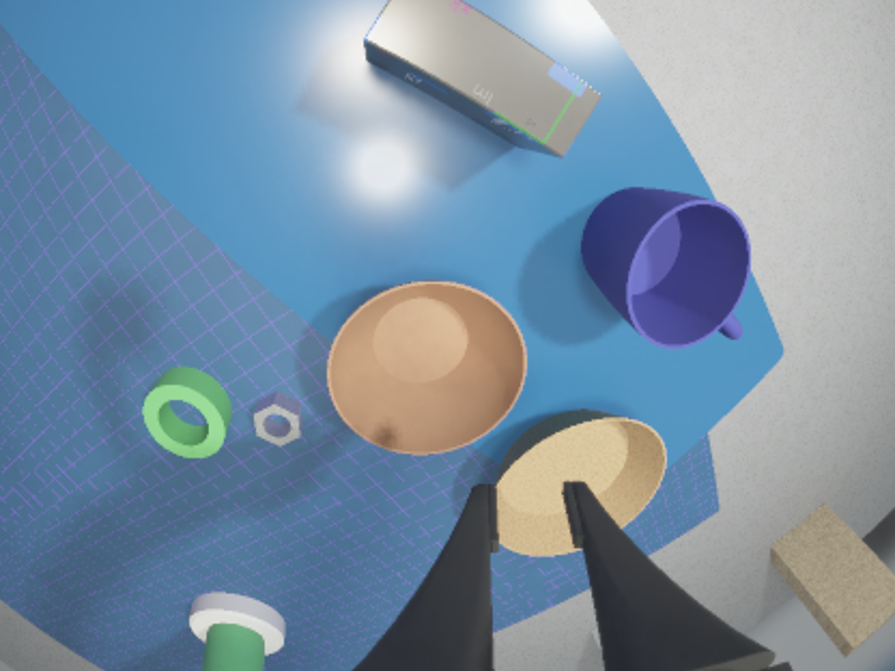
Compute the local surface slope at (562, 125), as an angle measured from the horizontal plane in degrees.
0°
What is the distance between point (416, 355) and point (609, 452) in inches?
6 inches
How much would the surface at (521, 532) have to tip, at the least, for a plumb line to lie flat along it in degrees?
26°
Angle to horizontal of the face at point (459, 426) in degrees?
65°
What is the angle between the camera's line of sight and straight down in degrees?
28°
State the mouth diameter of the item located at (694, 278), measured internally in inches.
3 inches
